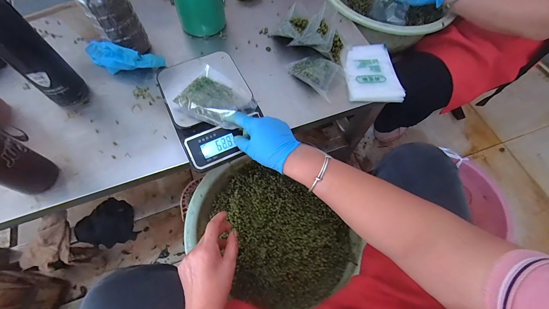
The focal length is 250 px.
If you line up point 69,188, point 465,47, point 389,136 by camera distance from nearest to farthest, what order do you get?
point 69,188 → point 465,47 → point 389,136

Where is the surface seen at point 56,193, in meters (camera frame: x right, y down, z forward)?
(-0.366, 0.065, 0.424)

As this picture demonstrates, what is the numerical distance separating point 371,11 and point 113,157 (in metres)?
0.717

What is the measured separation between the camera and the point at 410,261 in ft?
0.998

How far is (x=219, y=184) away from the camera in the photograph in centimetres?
59.0

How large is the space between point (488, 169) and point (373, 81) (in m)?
0.792

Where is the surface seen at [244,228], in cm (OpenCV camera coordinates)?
(-6.1, 15.0, 51.2)

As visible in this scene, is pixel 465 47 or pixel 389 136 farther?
pixel 389 136

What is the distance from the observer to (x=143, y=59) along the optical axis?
1.710 ft

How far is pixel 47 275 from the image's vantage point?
28.80 inches

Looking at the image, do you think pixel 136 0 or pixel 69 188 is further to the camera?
pixel 136 0

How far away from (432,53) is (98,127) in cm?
79.5

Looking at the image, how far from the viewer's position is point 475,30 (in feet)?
1.913

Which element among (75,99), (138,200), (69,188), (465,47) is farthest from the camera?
(138,200)

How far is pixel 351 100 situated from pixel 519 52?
0.442 meters

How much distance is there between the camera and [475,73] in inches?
24.49

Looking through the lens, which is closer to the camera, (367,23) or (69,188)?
(69,188)

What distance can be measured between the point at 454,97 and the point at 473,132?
1.717 feet

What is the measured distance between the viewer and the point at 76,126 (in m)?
0.486

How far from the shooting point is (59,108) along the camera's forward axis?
0.506 m

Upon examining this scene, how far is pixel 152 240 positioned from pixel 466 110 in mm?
1288

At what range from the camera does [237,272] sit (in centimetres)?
49.1

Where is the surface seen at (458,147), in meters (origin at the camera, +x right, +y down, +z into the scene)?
(0.762, -0.028, 1.046)
